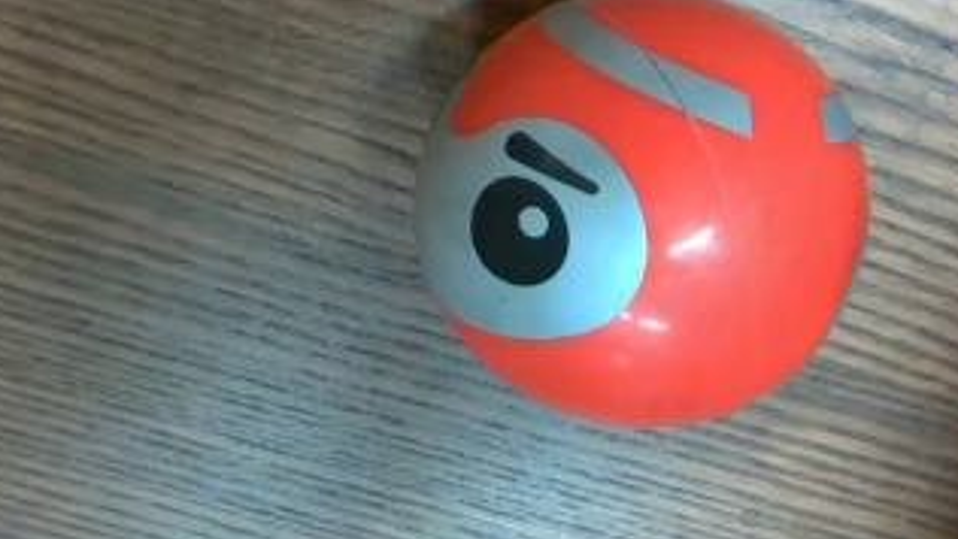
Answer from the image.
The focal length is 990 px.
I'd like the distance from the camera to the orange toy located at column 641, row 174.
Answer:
10.7 centimetres
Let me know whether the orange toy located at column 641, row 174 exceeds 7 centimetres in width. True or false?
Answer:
False
